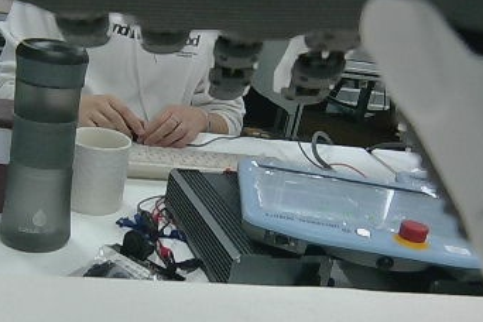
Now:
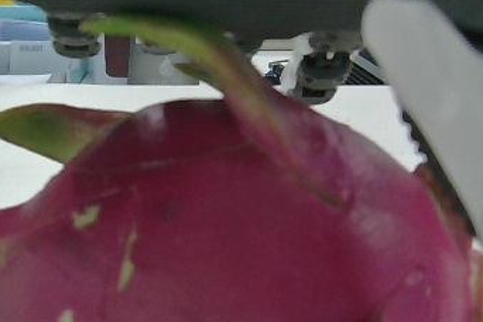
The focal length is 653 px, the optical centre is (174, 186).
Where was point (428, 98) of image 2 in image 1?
on the gripper
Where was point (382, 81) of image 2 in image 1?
[232, 258]
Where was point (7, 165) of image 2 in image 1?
out of view
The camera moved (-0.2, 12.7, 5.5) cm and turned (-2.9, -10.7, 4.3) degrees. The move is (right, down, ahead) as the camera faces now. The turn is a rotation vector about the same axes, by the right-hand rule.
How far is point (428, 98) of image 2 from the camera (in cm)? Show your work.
Same point in image 1: it moves with the camera, so can't triangulate
Estimated depth ≈ 8.2 cm
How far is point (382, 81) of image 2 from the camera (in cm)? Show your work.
Same point in image 1: (232, 258)
Lens distortion: small
With the camera's turn undone = (232, 258) rotated by (2.9, 10.7, -4.3) degrees = (362, 217)
Shift in y = 217 - 81 = 136 px
Pixels from centre = 217 - 186 = 31 px
Depth = (focal length * move down - pixels from centre * move ahead) / shift = (653 * 12.7 - 31 * 5.5) / 136 = (8293.1 - 170.5) / 136 = 8122.6 / 136 = 59.7 cm
